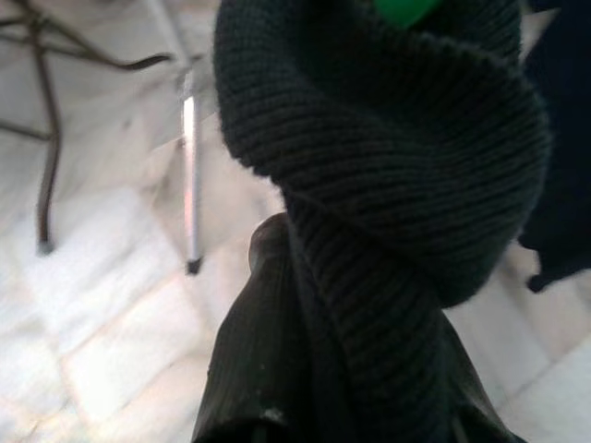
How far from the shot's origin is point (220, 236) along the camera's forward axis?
29.41 inches

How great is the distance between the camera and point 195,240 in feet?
2.356

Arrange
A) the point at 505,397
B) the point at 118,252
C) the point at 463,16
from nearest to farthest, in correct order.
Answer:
the point at 463,16 < the point at 505,397 < the point at 118,252

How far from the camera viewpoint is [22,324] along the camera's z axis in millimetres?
689

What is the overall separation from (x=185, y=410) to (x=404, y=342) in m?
0.664

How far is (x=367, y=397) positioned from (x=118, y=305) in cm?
73.4

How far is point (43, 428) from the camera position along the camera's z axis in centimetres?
62.1

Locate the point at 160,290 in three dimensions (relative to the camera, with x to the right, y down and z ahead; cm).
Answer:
(-26.0, 12.3, 70.9)

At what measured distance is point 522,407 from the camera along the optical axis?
2.017 feet

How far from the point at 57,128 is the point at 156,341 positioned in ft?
1.856

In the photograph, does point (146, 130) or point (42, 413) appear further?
point (146, 130)

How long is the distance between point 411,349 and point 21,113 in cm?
109.5

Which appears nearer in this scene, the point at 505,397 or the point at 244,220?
the point at 505,397

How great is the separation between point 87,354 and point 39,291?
165 mm

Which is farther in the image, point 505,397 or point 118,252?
point 118,252

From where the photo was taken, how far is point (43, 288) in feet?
2.344

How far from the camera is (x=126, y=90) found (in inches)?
35.76

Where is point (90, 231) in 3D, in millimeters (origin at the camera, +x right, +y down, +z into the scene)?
(-424, 12, 761)

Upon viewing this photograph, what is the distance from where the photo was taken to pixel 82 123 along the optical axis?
86.8 cm

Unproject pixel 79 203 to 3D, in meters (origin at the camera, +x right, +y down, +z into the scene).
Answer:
(-0.461, -0.047, 0.788)

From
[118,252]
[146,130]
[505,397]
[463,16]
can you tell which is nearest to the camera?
[463,16]

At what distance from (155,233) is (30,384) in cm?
33.2

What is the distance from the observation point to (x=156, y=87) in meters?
0.913
